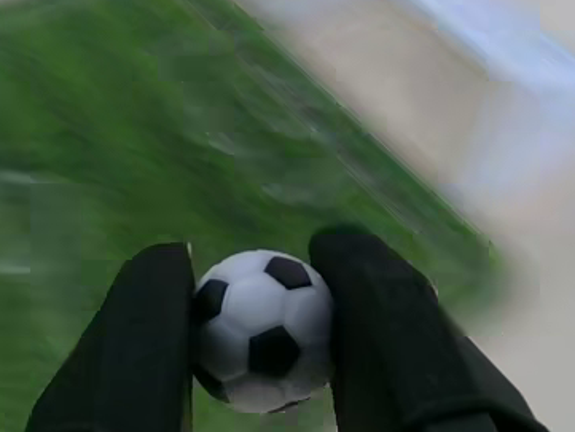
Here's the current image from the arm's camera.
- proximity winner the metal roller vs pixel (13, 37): No metal roller visible
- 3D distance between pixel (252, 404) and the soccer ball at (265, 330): 1 centimeter
